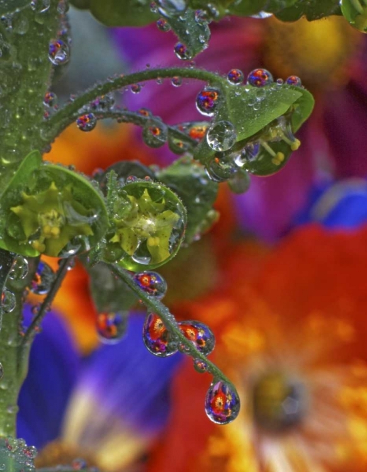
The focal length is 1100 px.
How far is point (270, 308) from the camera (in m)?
0.137
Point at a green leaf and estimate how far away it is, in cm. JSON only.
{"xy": [192, 194], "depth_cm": 7.2}
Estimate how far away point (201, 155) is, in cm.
5.7
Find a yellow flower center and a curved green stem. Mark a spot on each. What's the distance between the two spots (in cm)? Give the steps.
Yellow flower center: pixel (311, 50), depth ≈ 15.5 cm
Curved green stem: pixel (120, 84), depth ≈ 6.0 cm
Offset in the image plane ≈ 2.8 cm
Depth offset = 15.5 - 6.0 = 9.5 cm
Distance = sqrt(offset in the image plane^2 + depth offset^2) = sqrt(2.8^2 + 9.5^2) = 9.9 cm
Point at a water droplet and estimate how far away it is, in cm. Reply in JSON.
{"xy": [221, 403], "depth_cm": 6.0}
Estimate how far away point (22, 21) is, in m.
0.059
